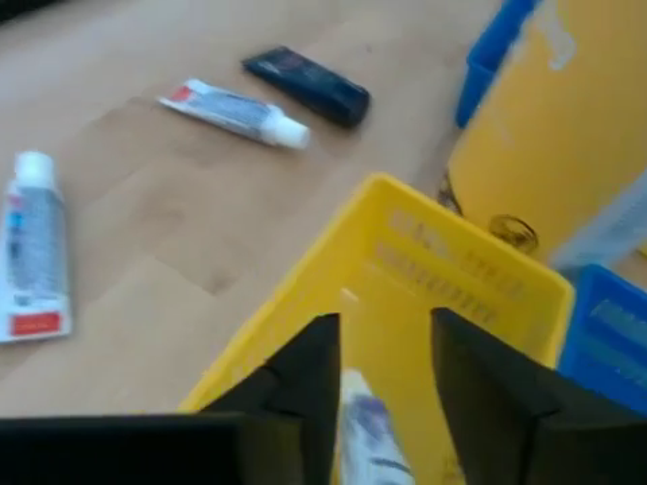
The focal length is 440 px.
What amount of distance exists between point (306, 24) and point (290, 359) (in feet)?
1.252

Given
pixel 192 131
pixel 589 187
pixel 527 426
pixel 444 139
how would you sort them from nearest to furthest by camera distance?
1. pixel 527 426
2. pixel 589 187
3. pixel 192 131
4. pixel 444 139

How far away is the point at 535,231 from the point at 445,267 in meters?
0.049

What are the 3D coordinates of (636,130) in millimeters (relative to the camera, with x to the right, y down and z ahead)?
(113, -40, 151)

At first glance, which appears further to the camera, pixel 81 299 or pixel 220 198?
pixel 220 198

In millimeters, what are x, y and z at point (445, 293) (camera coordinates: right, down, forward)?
(69, 28, 241)

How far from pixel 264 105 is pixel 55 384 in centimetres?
19.7

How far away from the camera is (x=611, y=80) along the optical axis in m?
0.147

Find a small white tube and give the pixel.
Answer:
[364, 421]

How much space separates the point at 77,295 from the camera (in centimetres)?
21.8

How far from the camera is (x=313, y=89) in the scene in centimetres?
31.2

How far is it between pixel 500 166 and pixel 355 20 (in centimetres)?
27.8

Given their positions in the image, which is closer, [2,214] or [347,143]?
[2,214]

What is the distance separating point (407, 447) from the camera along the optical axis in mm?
202

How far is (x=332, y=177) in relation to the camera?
0.293m

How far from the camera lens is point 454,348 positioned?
0.086 meters

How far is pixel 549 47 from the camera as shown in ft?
0.547

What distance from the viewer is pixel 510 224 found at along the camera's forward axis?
21.0 centimetres
